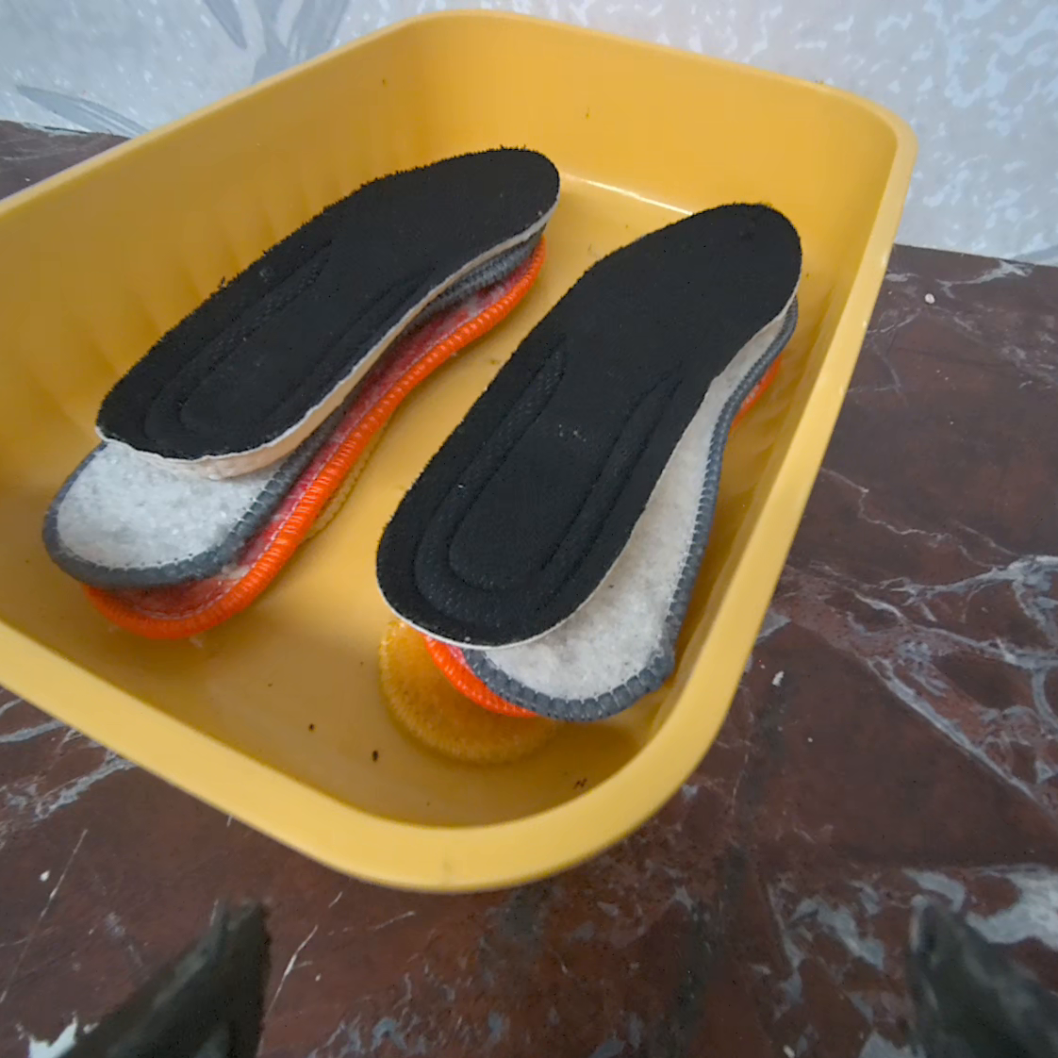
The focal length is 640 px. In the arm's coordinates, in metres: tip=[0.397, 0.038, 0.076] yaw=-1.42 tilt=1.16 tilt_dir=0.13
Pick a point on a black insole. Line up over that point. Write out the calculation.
Black insole: pixel (505, 536)
Spot straight below the gripper: (571, 1004)
Error right in the image ≈ -0.022 m
Error up in the image ≈ 0.097 m
Image right, in the arm's axes = (cos(yaw), sin(yaw)) = (cos(-1.42), sin(-1.42)) = (0.150, -0.989)
Image up, in the arm's axes = (-sin(yaw), cos(yaw)) = (0.989, 0.150)
Move = error right · image right + error up · image up = -0.022 · (0.150, -0.989) + 0.097 · (0.989, 0.150) = (0.093, 0.036) m
Target = tip + move = (0.397, 0.038) + (0.093, 0.036) = (0.490, 0.074) m
Length of the move = √(0.093² + 0.036²) = 0.100 m
Lined up already (within 0.02 m)? 0.100 ≥ 0.02, so no
